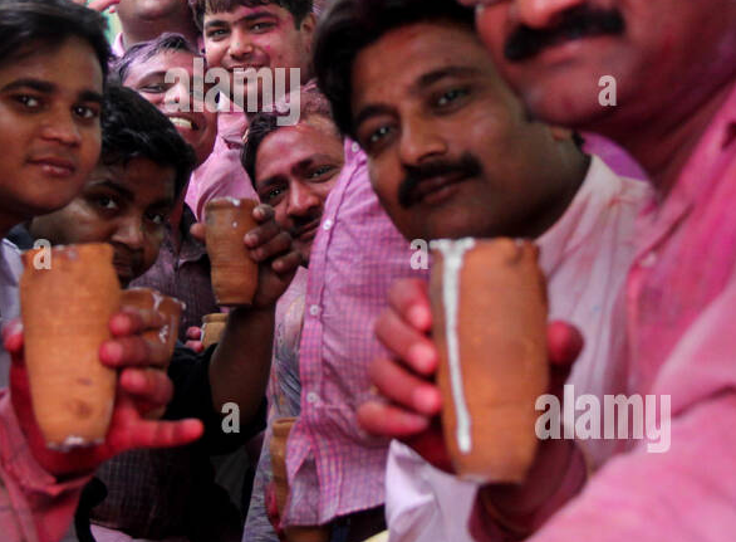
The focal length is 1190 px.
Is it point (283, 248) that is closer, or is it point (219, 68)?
point (283, 248)

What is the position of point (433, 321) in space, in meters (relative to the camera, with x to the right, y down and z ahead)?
(0.07, 0.05, 1.32)

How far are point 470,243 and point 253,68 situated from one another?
241 cm

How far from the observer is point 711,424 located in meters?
1.01

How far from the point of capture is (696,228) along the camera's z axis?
4.33ft

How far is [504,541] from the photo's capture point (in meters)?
1.57

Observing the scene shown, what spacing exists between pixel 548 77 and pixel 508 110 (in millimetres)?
586

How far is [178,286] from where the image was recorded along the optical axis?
339 cm

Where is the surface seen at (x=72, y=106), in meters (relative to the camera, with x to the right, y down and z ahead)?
(-0.56, -0.31, 2.22)

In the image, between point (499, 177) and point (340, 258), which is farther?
point (340, 258)

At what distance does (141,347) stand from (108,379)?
59 mm

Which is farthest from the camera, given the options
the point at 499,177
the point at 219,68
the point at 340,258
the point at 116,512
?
the point at 219,68

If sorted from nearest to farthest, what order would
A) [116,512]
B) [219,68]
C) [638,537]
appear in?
[638,537] → [116,512] → [219,68]

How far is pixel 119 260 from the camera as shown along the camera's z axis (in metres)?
2.76

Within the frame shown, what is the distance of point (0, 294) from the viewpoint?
7.88 ft

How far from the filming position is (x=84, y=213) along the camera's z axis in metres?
2.72

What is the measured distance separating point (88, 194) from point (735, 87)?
5.65 feet

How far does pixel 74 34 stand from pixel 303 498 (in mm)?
1109

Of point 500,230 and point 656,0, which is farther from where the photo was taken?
point 500,230

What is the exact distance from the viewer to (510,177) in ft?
6.38

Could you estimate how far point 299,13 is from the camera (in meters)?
3.71

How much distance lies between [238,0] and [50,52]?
150 centimetres

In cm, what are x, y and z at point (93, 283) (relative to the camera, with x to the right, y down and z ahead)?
(-35, 2, 151)
